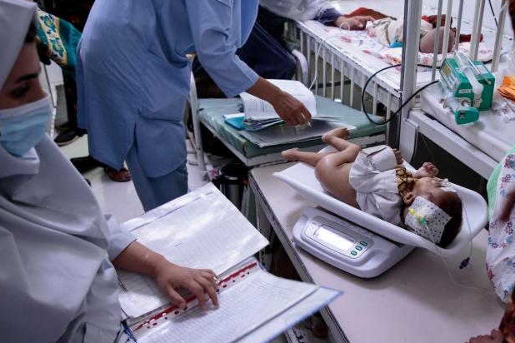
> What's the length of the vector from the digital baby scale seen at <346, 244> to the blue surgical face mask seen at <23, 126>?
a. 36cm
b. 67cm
b.
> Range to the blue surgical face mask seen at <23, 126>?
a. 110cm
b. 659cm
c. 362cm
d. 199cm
a.
